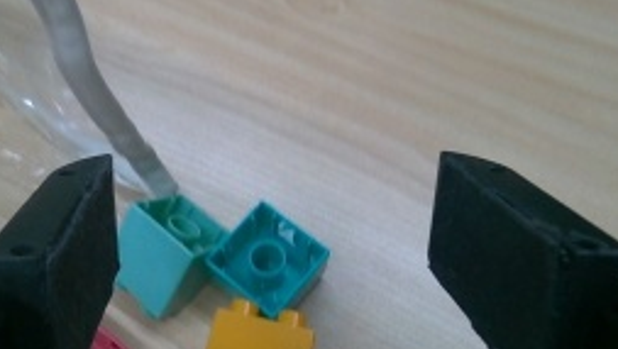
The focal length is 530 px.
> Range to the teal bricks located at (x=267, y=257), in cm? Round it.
19 cm.
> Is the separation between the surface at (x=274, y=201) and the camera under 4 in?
No.
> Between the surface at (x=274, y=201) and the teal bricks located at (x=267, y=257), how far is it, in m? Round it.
0.03 m.
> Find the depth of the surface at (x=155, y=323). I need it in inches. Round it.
8 in.
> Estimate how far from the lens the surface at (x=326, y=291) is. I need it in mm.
204 mm.
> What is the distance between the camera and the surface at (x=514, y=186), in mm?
92 mm.
